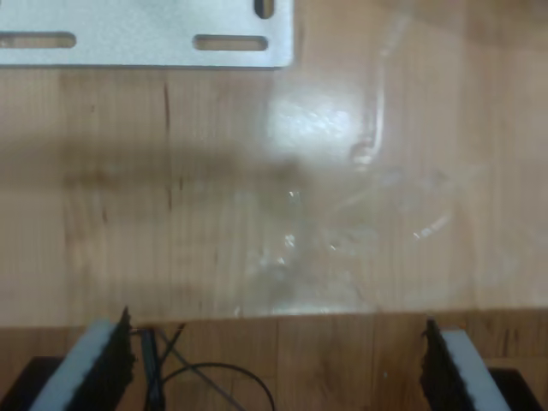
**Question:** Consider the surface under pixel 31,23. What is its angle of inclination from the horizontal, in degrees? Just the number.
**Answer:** 1

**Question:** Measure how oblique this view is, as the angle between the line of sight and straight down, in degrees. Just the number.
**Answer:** 13

